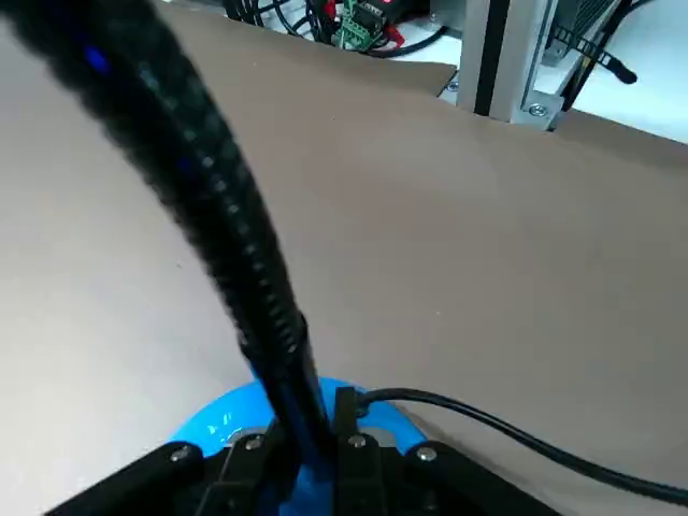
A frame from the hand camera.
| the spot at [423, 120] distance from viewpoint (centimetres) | 28.8 |
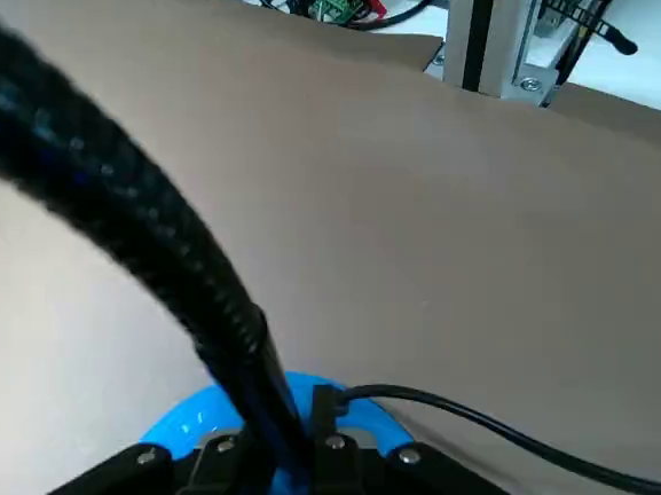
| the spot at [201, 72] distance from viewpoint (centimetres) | 33.5 |
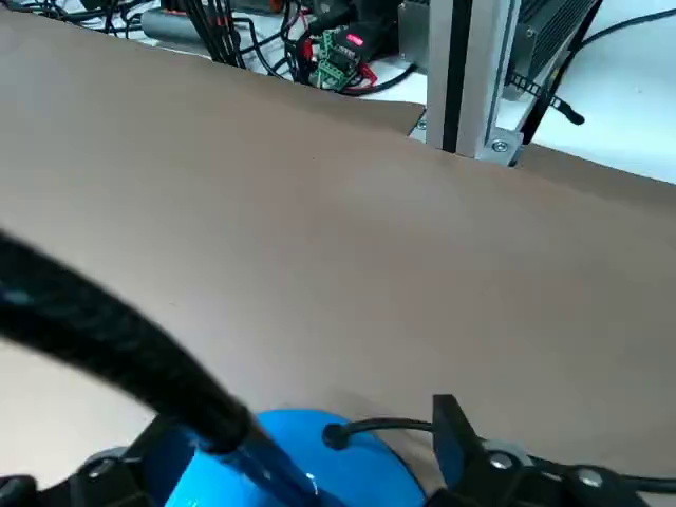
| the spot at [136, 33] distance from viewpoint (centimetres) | 51.1 |
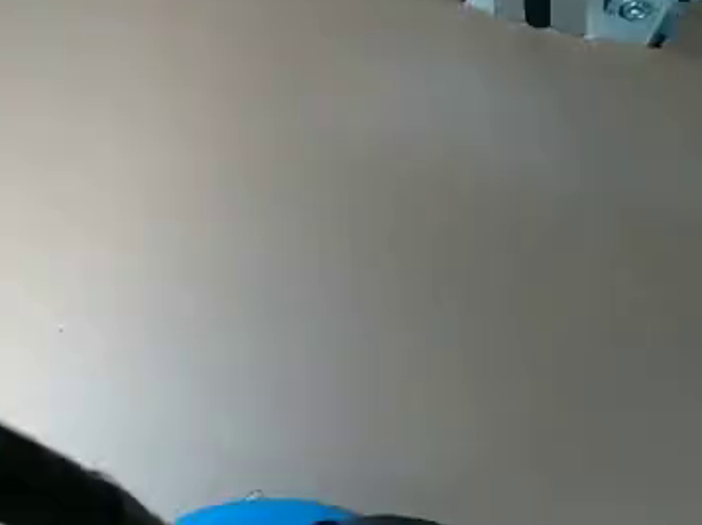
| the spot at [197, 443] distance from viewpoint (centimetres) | 24.7 |
